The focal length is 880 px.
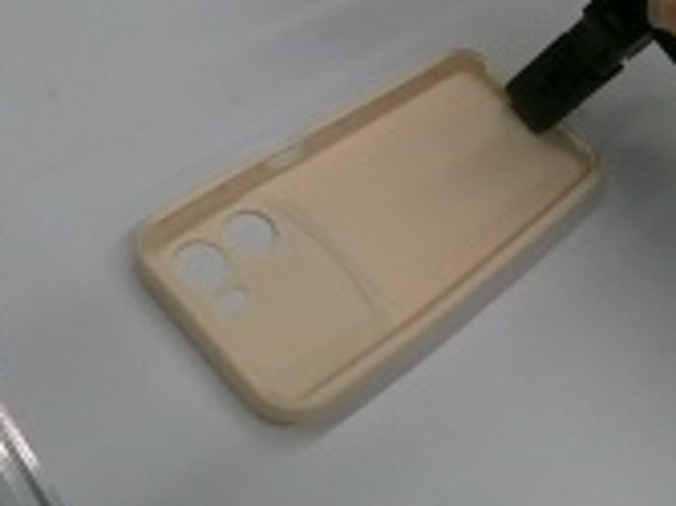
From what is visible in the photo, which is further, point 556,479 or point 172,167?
point 172,167

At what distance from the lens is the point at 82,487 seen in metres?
0.24

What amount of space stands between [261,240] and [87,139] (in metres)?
0.07

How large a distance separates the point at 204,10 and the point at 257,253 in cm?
11.5

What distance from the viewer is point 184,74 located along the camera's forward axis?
326 millimetres

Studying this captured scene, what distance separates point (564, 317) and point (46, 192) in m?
0.18

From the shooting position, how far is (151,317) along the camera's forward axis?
0.886 ft

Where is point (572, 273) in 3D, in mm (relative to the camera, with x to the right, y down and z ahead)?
(85, 7, 317)

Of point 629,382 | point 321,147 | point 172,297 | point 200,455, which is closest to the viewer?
point 200,455

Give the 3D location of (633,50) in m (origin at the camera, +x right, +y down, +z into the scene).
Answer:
(0.096, -0.066, 0.280)

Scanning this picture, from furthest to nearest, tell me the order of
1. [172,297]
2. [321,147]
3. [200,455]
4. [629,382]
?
[321,147]
[629,382]
[172,297]
[200,455]

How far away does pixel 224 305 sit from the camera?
0.28 meters

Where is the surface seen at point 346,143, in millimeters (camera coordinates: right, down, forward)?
(3, -41, 326)

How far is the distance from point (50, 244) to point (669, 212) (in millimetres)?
231

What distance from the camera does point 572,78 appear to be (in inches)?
12.12

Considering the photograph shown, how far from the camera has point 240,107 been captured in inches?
12.73

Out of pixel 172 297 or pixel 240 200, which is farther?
pixel 240 200

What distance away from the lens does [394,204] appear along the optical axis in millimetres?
315

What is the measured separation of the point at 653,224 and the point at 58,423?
8.94 inches

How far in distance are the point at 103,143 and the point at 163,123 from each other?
0.02m

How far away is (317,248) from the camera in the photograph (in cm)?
29.8

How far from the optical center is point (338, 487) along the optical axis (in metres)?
0.26

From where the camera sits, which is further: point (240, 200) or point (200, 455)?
point (240, 200)
